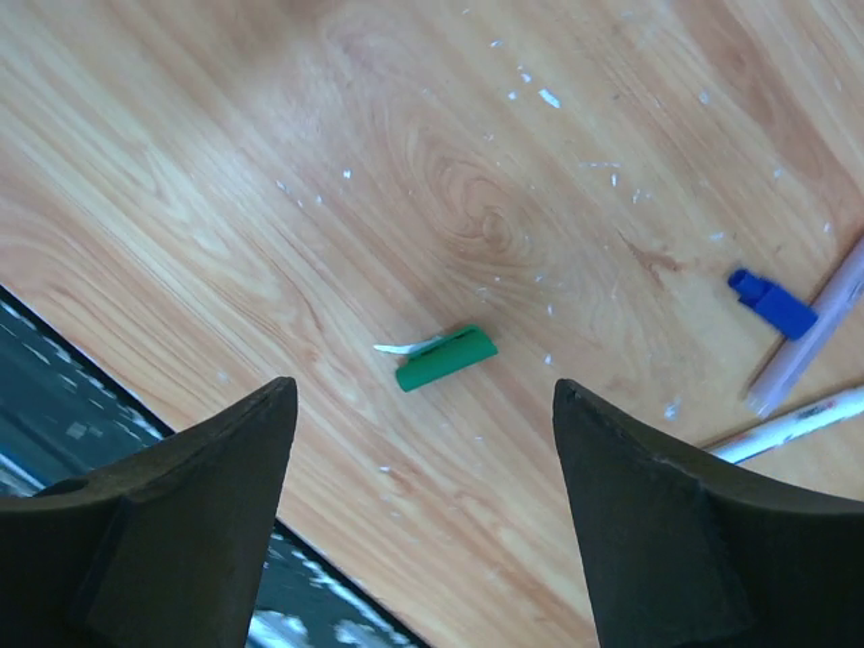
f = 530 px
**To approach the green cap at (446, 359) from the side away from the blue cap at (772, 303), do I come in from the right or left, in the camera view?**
left

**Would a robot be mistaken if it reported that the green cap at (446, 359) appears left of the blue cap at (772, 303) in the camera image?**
no

